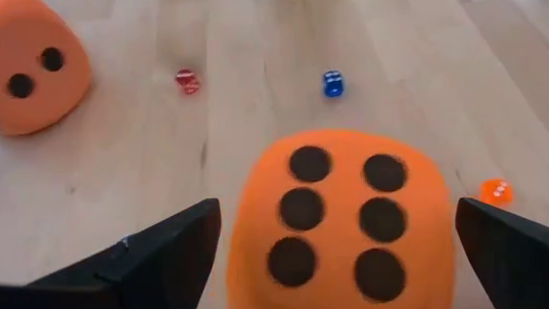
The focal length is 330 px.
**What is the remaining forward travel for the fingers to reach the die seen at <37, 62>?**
Still 5 in.

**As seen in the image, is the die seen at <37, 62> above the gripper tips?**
Yes.

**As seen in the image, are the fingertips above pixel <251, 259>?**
Yes.

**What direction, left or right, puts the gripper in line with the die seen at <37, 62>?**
Should be left.

